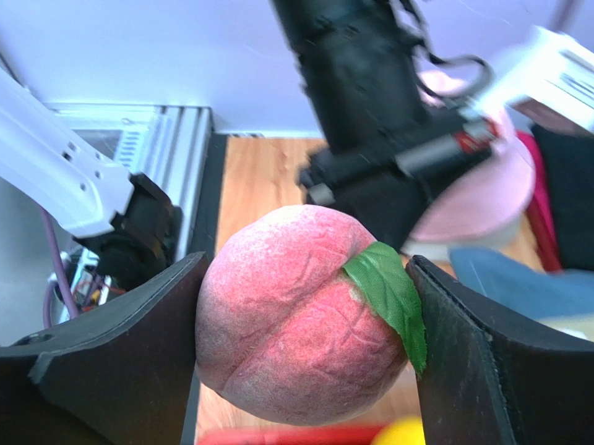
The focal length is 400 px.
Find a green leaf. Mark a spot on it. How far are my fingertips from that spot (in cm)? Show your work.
Where the fingertips would meet: at (300, 267), depth ≈ 14.9 cm
Green leaf: at (374, 267), depth ≈ 12.2 cm
Ahead = object depth - fingertip depth = 12.2 - 14.9 = -2.7 cm
Right of the fingertips ≈ 2.3 cm
Down from the fingertips ≈ -0.3 cm
Total distance = √(ahead² + right² + down²) = √((-2.7)² + 2.3² + (-0.3)²) = 3.6 cm
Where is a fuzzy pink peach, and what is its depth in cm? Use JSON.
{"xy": [303, 356], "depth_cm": 11.4}
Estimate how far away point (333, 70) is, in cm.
19.1
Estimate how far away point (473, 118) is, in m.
0.187
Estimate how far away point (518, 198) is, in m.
0.493
